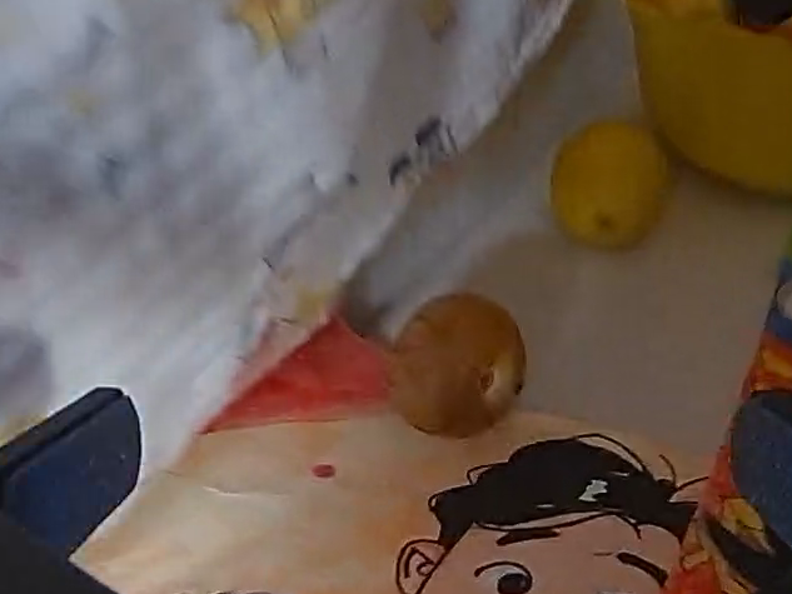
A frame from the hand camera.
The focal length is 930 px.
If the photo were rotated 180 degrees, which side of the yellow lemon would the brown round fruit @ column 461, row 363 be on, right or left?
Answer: Right.
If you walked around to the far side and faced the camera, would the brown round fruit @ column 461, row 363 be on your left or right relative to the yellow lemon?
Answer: Right.
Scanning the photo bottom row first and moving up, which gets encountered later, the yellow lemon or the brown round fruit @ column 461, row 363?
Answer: The yellow lemon.
